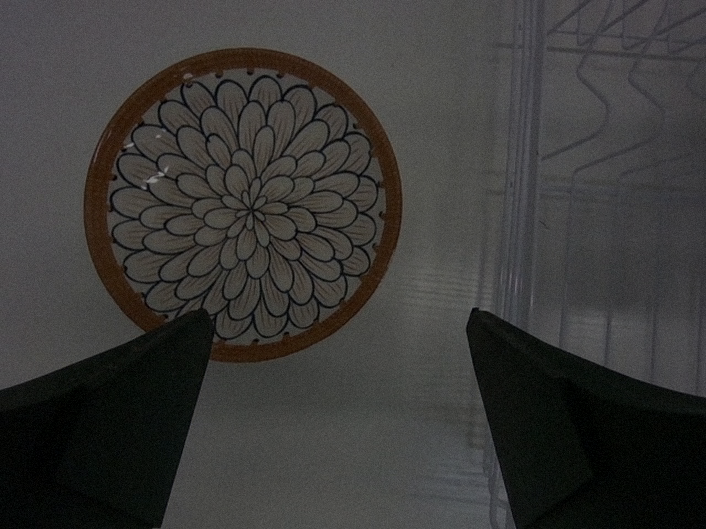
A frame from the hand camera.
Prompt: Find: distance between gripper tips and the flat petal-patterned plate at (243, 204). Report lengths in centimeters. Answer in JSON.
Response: {"value_cm": 18.2}

